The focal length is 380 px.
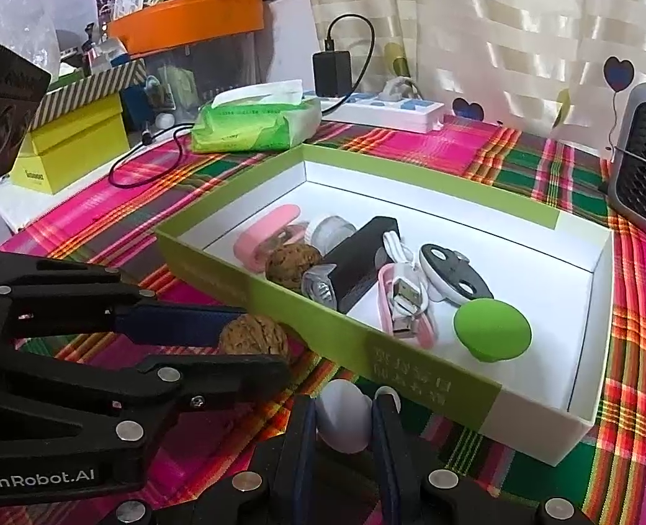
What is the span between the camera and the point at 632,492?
97 millimetres

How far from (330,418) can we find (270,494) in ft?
0.154

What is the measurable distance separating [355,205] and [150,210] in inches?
7.29

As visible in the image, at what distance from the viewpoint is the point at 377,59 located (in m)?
0.511

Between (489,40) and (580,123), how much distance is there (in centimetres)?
15.6

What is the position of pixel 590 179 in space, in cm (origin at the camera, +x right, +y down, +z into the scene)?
(28.7, -10.0, 33.5)

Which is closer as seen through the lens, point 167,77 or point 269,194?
point 269,194

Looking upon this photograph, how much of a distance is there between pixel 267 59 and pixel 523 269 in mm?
617

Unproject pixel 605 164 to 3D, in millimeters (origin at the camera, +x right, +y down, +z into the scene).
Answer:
(357, -140, 380)

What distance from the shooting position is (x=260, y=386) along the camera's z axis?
0.131m

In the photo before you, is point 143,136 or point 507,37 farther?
point 143,136

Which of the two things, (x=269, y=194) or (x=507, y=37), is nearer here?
(x=269, y=194)

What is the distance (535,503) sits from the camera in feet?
0.349

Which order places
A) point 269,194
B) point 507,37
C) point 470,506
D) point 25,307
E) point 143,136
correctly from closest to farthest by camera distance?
point 470,506, point 25,307, point 269,194, point 507,37, point 143,136

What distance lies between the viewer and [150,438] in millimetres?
81

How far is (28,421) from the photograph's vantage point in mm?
64

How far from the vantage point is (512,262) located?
0.719ft

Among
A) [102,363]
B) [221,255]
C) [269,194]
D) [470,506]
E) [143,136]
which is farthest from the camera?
[143,136]

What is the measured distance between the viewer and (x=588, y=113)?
0.370 m

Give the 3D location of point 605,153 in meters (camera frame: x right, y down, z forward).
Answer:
(0.369, -0.159, 0.392)

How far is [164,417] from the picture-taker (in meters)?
0.091

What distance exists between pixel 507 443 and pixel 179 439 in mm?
138

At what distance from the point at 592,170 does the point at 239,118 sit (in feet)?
1.365
